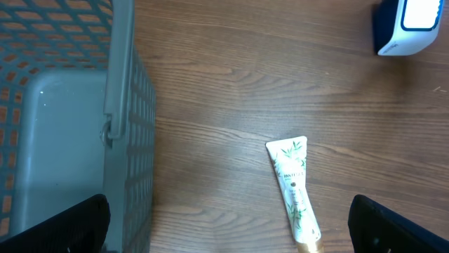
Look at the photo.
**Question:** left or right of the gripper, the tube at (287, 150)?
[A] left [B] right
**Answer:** B

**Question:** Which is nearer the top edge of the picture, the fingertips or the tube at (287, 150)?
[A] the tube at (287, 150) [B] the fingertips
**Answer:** A

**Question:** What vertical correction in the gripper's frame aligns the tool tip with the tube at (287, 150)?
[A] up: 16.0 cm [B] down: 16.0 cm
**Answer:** B

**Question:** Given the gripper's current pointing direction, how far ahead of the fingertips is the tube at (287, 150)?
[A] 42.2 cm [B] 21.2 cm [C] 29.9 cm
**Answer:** C

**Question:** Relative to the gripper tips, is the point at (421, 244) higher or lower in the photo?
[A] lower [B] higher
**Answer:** A

